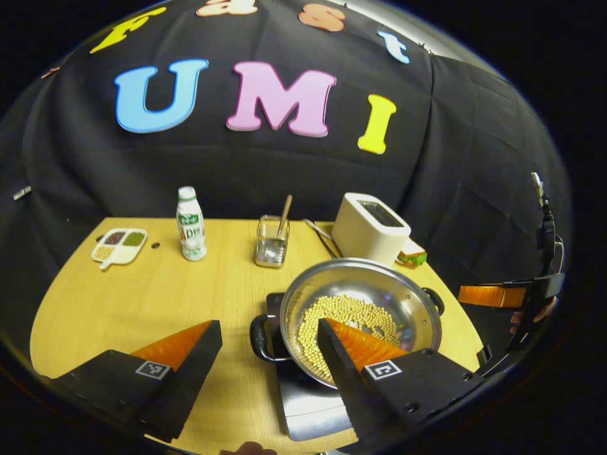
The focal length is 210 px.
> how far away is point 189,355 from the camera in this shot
About 7.6 cm
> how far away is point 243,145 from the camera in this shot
About 60.0 cm
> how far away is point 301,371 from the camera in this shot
About 23.1 cm
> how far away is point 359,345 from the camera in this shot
About 10.2 cm
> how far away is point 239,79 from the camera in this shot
About 45.6 cm
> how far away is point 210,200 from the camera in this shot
About 66.4 cm
